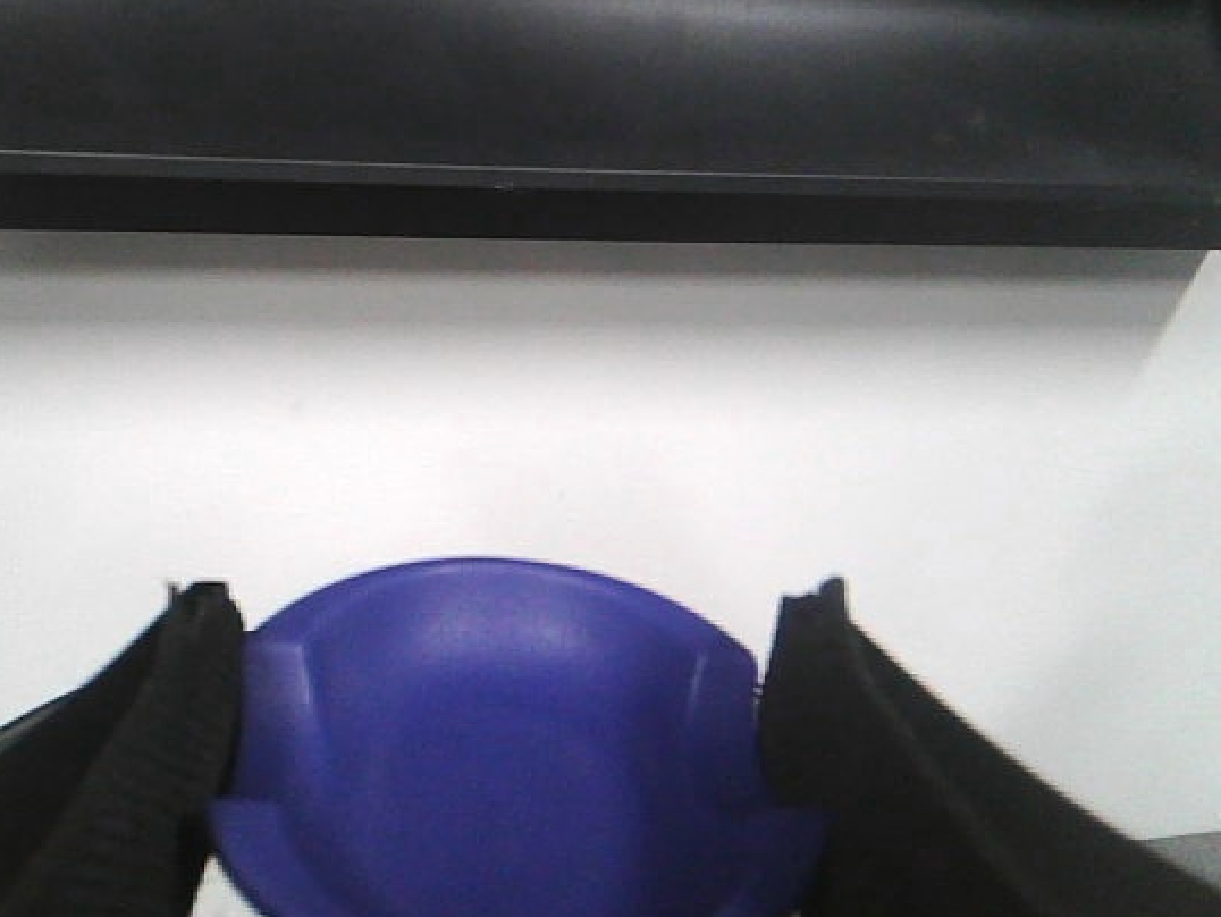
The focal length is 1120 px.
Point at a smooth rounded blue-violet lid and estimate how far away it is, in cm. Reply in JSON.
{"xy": [495, 747], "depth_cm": 11.9}
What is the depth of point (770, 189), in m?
0.349
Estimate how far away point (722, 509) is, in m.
0.455
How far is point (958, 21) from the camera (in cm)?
38.5
